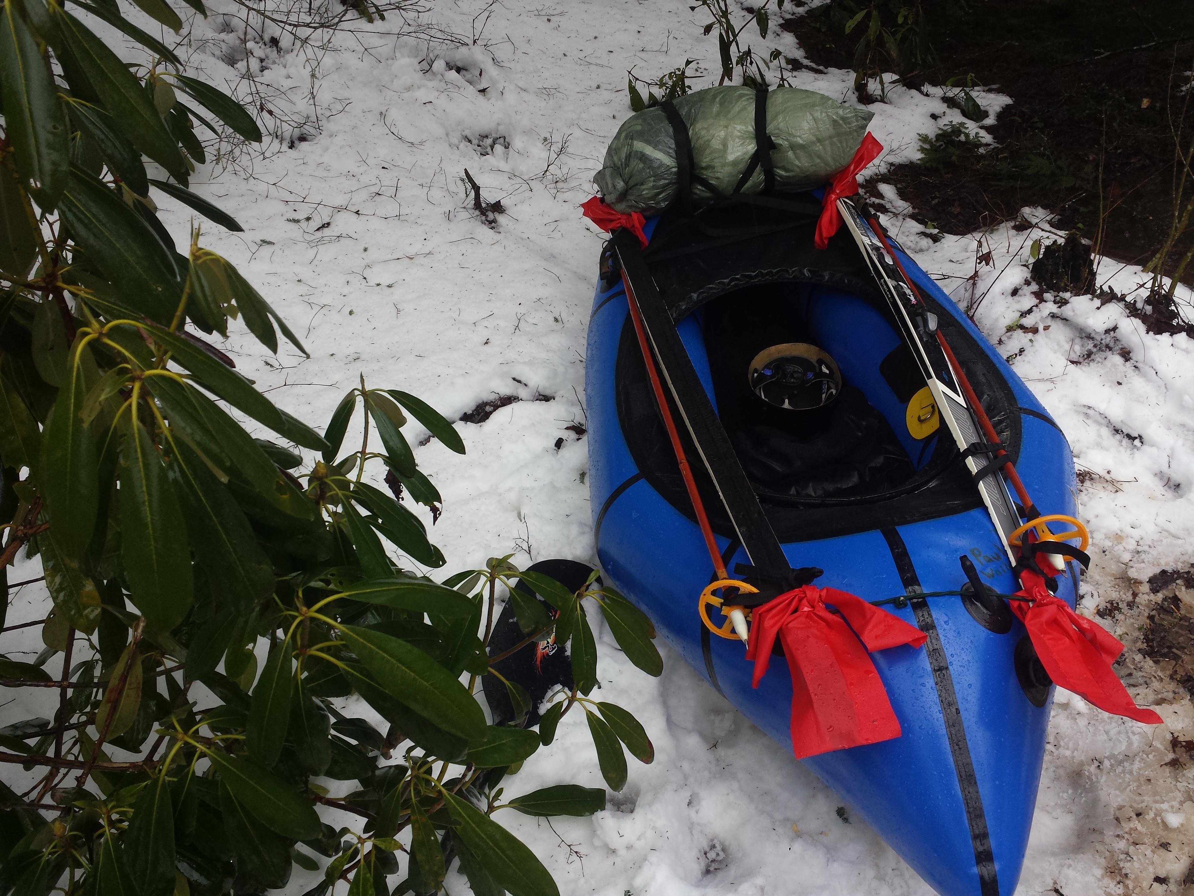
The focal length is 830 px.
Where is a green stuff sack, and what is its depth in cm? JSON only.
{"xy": [730, 146], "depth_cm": 208.4}
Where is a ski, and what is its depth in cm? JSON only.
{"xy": [937, 381], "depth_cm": 160.0}
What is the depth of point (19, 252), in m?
0.773
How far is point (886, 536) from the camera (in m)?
1.386
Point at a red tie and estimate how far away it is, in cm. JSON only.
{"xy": [830, 667], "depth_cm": 122.6}
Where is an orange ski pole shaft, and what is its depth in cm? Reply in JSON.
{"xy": [675, 435], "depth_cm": 162.8}
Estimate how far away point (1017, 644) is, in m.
1.283
